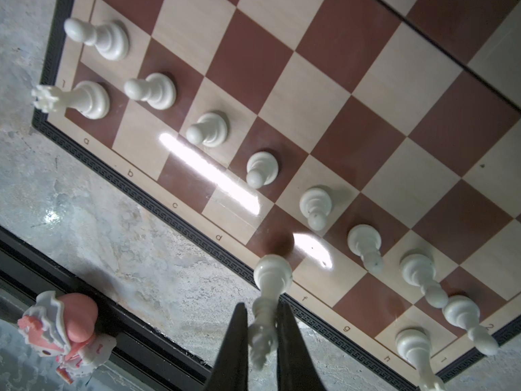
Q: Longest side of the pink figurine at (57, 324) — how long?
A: Probably 64 mm.
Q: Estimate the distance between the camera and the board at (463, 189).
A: Its depth is about 105 mm.
